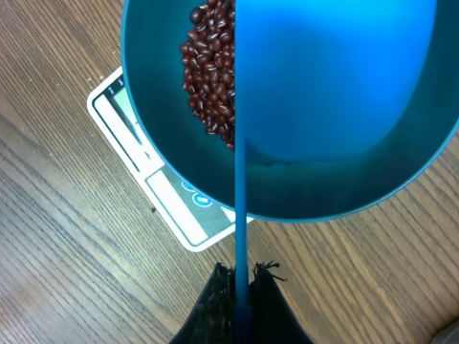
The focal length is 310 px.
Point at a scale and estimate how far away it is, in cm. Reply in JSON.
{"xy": [199, 220], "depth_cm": 24.4}
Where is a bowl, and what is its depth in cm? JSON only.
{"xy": [298, 191], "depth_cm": 18.0}
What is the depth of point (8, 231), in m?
0.276
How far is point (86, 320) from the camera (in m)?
0.280
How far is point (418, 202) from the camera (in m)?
0.246
